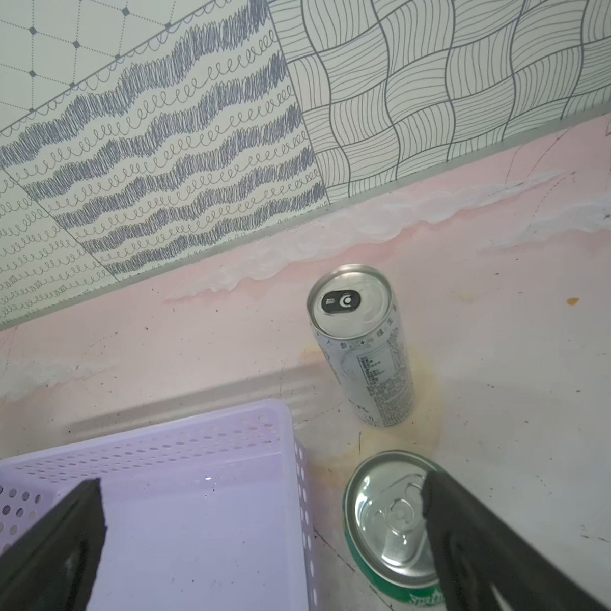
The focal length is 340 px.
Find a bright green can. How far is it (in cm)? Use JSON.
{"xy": [385, 533], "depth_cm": 16.8}
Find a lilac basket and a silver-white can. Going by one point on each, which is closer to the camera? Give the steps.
Lilac basket: pixel (205, 499), depth: about 33.0 cm
Silver-white can: pixel (352, 304), depth: about 21.5 cm
Compare the depths: 21.5 < 33.0
Closer to the camera: silver-white can
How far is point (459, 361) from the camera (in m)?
0.309
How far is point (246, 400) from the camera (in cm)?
37.7
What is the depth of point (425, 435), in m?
0.287
